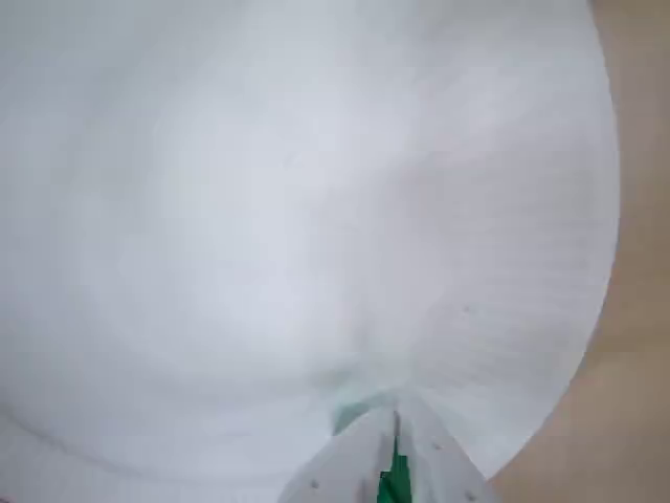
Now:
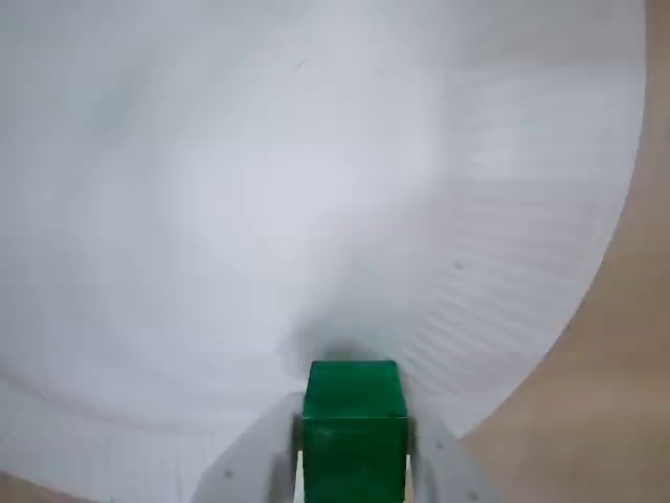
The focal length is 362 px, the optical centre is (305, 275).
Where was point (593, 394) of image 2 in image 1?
[629, 402]
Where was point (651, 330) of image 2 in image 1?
out of view
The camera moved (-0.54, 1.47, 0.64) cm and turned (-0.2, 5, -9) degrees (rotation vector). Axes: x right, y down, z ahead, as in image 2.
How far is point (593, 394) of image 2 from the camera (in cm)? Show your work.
In image 1: (629, 402)
Lens distortion: small
With the camera's turn undone = (629, 402) rotated by (0.2, -5, 9) degrees = (554, 436)
Shift in y = 436 − 394 = 42 px
Pixels from centre = 436 − 275 = 161 px
Depth = (focal length × move down − pixels from centre × move ahead) ÷ shift = (362 × 1.47 − 161 × 0.64) ÷ 42 = (532.14 − 103.04) ÷ 42 = 429.1 ÷ 42 = 10.2 cm
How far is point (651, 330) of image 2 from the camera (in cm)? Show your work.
In image 1: out of view, so can't triangulate
Depth by eye ≈ 9.1 cm
